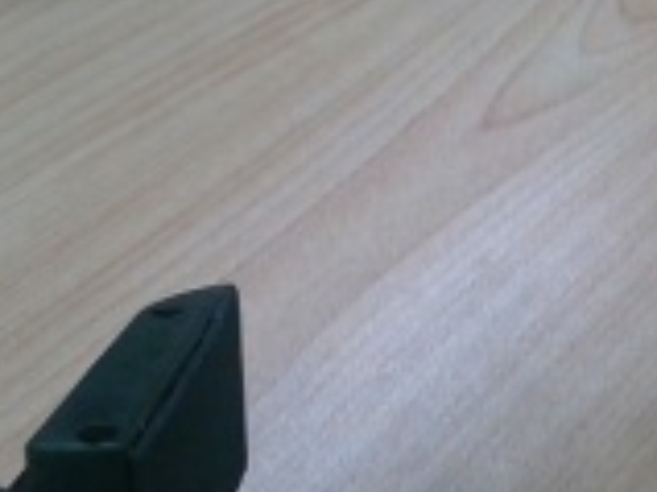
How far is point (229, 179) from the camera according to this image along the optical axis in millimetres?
169

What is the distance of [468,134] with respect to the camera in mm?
172

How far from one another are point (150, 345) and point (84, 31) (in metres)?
0.132

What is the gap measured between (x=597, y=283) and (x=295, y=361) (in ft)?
0.170

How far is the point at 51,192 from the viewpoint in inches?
6.69

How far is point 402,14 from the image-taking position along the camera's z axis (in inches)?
7.77

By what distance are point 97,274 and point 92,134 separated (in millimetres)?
36

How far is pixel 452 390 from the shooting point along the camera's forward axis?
0.446 ft

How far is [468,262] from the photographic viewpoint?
15.2cm

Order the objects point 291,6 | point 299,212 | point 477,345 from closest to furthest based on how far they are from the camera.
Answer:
point 477,345
point 299,212
point 291,6

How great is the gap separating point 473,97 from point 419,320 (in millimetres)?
56

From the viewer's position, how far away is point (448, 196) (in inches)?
6.38

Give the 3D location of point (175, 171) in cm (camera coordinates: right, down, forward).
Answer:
(-2.8, -1.4, 17.1)

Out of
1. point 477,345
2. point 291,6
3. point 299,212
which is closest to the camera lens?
point 477,345

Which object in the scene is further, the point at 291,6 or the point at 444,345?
the point at 291,6

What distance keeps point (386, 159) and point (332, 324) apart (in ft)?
0.127

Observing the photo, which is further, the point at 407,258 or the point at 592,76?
the point at 592,76

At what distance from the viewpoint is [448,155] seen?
0.553 ft

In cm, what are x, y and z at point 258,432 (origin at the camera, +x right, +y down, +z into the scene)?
(-1.0, 2.8, 13.4)

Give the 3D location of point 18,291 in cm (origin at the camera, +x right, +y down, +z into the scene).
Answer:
(-5.2, 0.8, 15.5)

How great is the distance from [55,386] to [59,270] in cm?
2.4

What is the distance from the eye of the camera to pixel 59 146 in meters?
0.178

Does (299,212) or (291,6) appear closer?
(299,212)
